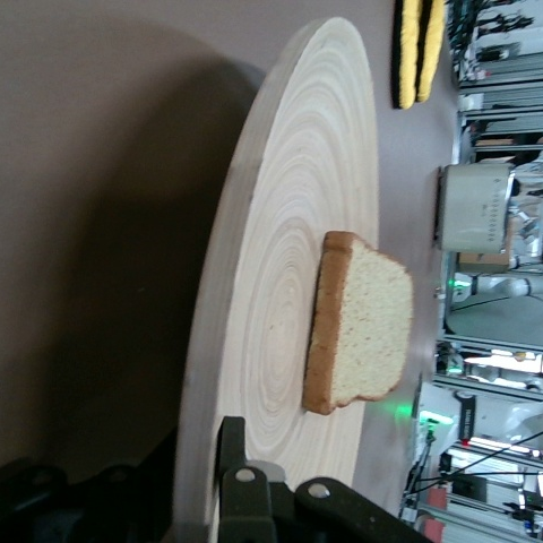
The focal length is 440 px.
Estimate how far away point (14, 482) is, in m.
0.112
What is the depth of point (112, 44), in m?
0.138
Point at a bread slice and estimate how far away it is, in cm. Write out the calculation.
Position in the image: (364, 293)
Edges: (351, 401), (372, 248)
Size in pixels = √((372 - 351)² + (401 - 248)²) = 154 px
Actual size ≈ 9.8 cm
Depth = focal length · actual size / size in pixels = 440 · 9.8 / 154 = 28.0 cm
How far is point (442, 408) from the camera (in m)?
1.122
